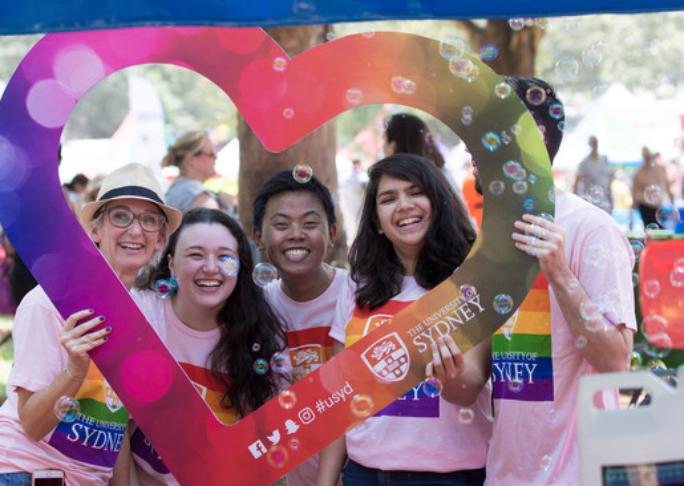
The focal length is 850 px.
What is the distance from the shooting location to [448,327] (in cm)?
248

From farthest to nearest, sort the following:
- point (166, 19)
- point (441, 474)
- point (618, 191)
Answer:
point (618, 191) → point (441, 474) → point (166, 19)

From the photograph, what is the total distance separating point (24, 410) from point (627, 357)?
1707 mm

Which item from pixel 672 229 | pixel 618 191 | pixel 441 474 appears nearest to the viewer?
pixel 441 474

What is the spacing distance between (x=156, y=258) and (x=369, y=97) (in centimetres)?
104

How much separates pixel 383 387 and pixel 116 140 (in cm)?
1328

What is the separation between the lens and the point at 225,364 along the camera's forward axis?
2.71 meters

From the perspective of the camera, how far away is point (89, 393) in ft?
8.19

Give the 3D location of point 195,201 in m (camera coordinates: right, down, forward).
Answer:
(-0.96, -0.28, 5.56)

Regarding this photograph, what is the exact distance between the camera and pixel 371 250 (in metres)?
2.80

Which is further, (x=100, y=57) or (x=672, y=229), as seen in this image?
(x=672, y=229)

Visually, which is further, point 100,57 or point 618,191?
point 618,191

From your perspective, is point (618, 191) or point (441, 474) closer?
point (441, 474)

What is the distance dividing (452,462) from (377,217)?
818mm

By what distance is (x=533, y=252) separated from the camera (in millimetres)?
2360

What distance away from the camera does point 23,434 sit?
2448 mm

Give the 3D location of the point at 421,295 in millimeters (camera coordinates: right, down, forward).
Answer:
(251, 165, 2686)

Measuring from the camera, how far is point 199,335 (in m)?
2.76

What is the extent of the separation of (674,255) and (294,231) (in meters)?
4.87

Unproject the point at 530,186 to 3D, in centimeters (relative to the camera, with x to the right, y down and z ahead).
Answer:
(53, -16, 242)

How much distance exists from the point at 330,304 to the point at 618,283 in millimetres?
1062

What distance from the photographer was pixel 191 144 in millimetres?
6326

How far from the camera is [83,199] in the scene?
23.7ft
